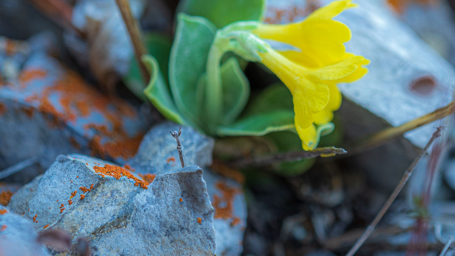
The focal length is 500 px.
Along the camera's viewing axis, the yellow petal located at (331,10) is 132 millimeters out.
Along the camera's viewing axis, the lichen-covered stone located at (125,214) is 121 millimeters out.
Along the camera's viewing axis, the green leaf located at (189,64) is 158 millimeters out.
Along the camera's viewing axis, the dry grass stem located at (381,212) is 129 millimeters out.
Along the camera's viewing axis, point (448,190) is 201 millimeters out.
Along the camera's viewing axis, the yellow flower located at (313,89) is 129 millimeters out.
Point (22,123) appears at a camera distance of 149 millimeters.
From where the picture was taken, point (292,215) is about 174 millimeters away.
